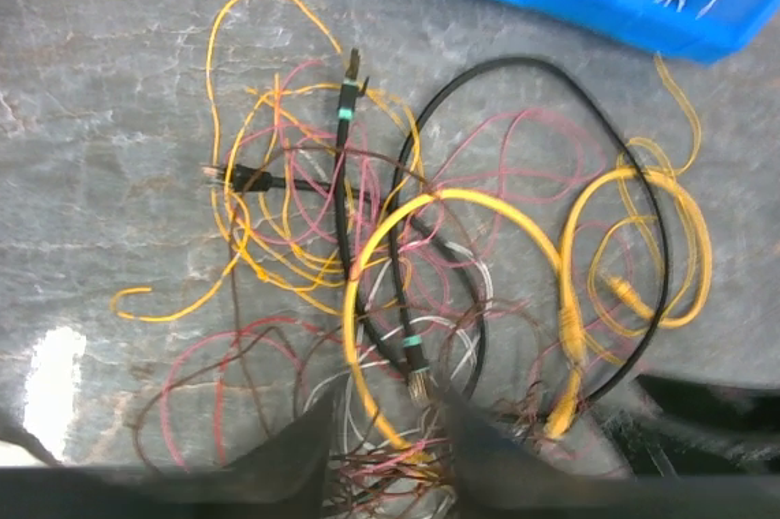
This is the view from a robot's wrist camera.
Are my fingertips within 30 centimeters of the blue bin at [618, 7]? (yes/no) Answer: No.
